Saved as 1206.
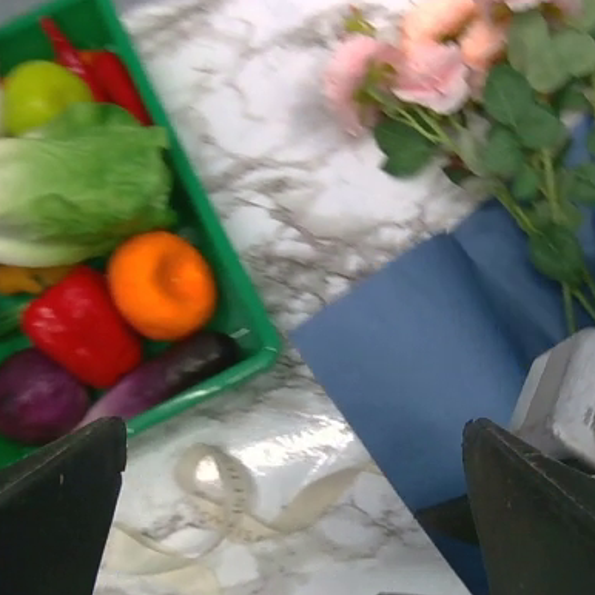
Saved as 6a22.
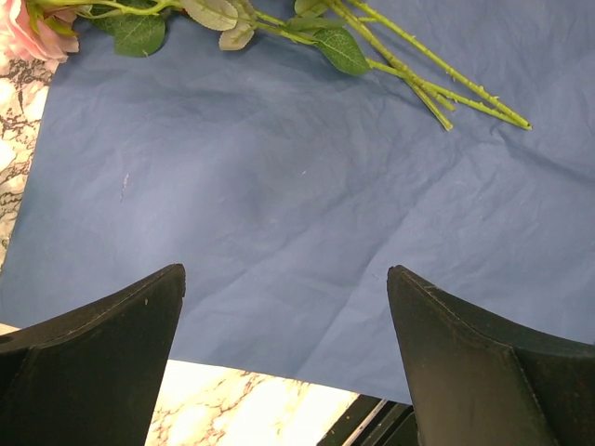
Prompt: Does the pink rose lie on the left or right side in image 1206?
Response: right

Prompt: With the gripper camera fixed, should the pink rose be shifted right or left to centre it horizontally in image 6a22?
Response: right

